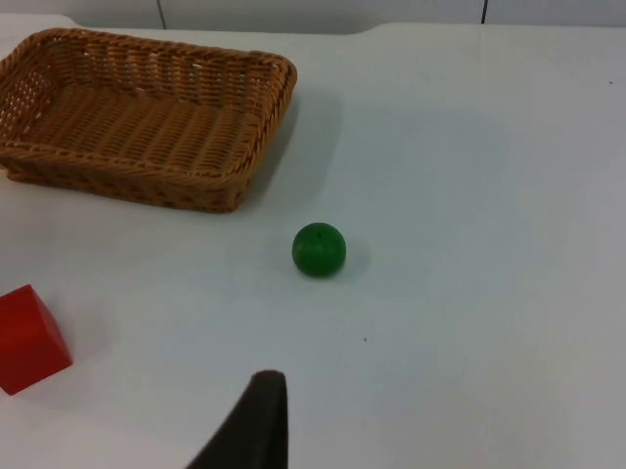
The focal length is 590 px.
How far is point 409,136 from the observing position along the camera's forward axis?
58.7cm

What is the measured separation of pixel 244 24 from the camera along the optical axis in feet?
2.517

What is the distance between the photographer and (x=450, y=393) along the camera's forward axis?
40.8 centimetres

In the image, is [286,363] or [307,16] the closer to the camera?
[286,363]

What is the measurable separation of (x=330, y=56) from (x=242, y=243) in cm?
29.4

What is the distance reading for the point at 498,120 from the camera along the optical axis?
593mm

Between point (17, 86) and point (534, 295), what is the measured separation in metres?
0.525

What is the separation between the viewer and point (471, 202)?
52.3 cm

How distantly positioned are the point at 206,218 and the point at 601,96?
0.413 m

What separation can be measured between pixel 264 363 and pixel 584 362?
0.223 metres

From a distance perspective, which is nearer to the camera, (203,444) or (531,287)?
(203,444)

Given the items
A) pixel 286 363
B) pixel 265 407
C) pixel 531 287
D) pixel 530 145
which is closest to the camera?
pixel 265 407

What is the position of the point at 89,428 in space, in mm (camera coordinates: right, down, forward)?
(-151, 120, 407)

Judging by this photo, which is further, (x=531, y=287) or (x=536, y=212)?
(x=536, y=212)

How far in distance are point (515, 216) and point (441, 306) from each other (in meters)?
0.117

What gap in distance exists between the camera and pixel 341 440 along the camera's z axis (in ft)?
1.283

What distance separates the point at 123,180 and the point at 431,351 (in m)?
0.292

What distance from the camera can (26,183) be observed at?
57.3cm

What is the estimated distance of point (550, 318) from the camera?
1.449 ft

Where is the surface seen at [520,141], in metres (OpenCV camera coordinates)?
(0.199, -0.106, 0.571)

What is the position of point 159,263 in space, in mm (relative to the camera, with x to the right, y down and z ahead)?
(-127, 10, 499)

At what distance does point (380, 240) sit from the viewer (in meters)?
0.500

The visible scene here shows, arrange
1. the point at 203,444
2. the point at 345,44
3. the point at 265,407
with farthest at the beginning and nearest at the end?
the point at 345,44 → the point at 203,444 → the point at 265,407
